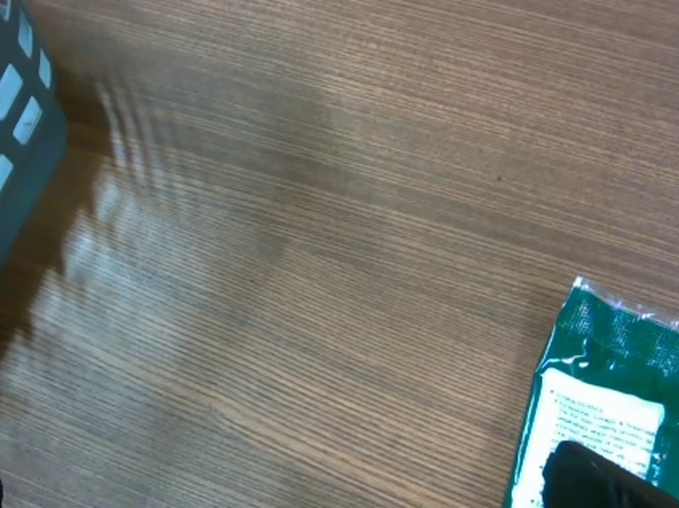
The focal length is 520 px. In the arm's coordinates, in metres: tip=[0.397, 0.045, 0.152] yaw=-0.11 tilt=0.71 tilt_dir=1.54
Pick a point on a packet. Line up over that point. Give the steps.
Packet: pixel (655, 391)
Going straight down, the gripper lands at: (293, 444)
Error right in the picture ≈ 0.164 m
Error up in the picture ≈ 0.025 m
Picture right, in the arm's axes = (cos(yaw), sin(yaw)) = (cos(-0.11), sin(-0.11)) = (0.994, -0.110)
Picture up, in the arm's axes = (-sin(yaw), cos(yaw)) = (0.110, 0.994)
Move = error right × picture right + error up × picture up = 0.164 × (0.994, -0.110) + 0.025 × (0.110, 0.994) = (0.166, 0.007) m
Goal = tip + move = (0.397, 0.045) + (0.166, 0.007) = (0.563, 0.052) m
Length of the move = √(0.166² + 0.007²) = 0.166 m
Lined up to begin with (within 0.02 m)? 0.166 ≥ 0.02, so no
